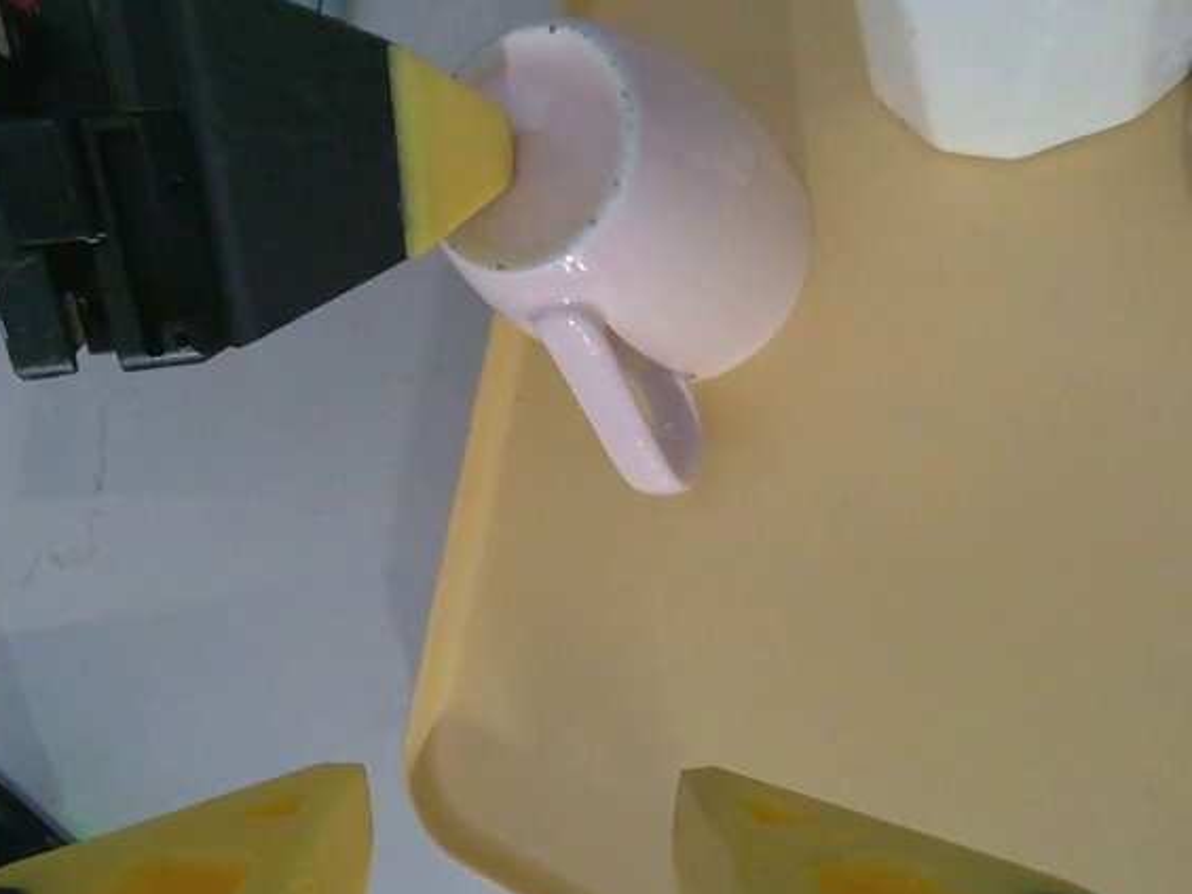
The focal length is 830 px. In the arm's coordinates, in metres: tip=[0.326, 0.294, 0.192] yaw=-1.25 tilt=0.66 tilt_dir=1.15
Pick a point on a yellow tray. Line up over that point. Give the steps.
Yellow tray: at (911, 607)
Spot straight below the gripper: (816, 605)
Error right in the picture ≈ 0.026 m
Error up in the picture ≈ 0.002 m
Picture right, in the arm's axes = (cos(yaw), sin(yaw)) = (cos(-1.25), sin(-1.25)) = (0.315, -0.949)
Picture up, in the arm's axes = (-sin(yaw), cos(yaw)) = (0.949, 0.315)
Move = error right × picture right + error up × picture up = 0.026 × (0.315, -0.949) + 0.002 × (0.949, 0.315) = (0.010, -0.024) m
Goal = tip + move = (0.326, 0.294) + (0.010, -0.024) = (0.336, 0.270) m
Distance to move = √(0.010² + (-0.024)²) = 0.026 m
Lined up before the move (within 0.02 m)? 0.026 ≥ 0.02, so no
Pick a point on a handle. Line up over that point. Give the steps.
Handle: at (639, 406)
Spot straight below the gripper: (816, 605)
Error right in the picture ≈ -0.029 m
Error up in the picture ≈ 0.054 m
Picture right, in the arm's axes = (cos(yaw), sin(yaw)) = (cos(-1.25), sin(-1.25)) = (0.315, -0.949)
Picture up, in the arm's axes = (-sin(yaw), cos(yaw)) = (0.949, 0.315)
Move = error right × picture right + error up × picture up = -0.029 × (0.315, -0.949) + 0.054 × (0.949, 0.315) = (0.042, 0.045) m
Goal = tip + move = (0.326, 0.294) + (0.042, 0.045) = (0.368, 0.339) m
Distance to move = √(0.042² + 0.045²) = 0.062 m
Lined up before the move (within 0.02 m)? 0.062 ≥ 0.02, so no
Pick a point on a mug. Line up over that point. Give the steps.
Mug: at (645, 241)
Spot straight below the gripper: (816, 605)
Error right in the picture ≈ -0.020 m
Error up in the picture ≈ 0.087 m
Picture right, in the arm's axes = (cos(yaw), sin(yaw)) = (cos(-1.25), sin(-1.25)) = (0.315, -0.949)
Picture up, in the arm's axes = (-sin(yaw), cos(yaw)) = (0.949, 0.315)
Move = error right × picture right + error up × picture up = -0.020 × (0.315, -0.949) + 0.087 × (0.949, 0.315) = (0.076, 0.046) m
Goal = tip + move = (0.326, 0.294) + (0.076, 0.046) = (0.402, 0.340) m
Distance to move = √(0.076² + 0.046²) = 0.089 m
Lined up before the move (within 0.02 m)? 0.089 ≥ 0.02, so no
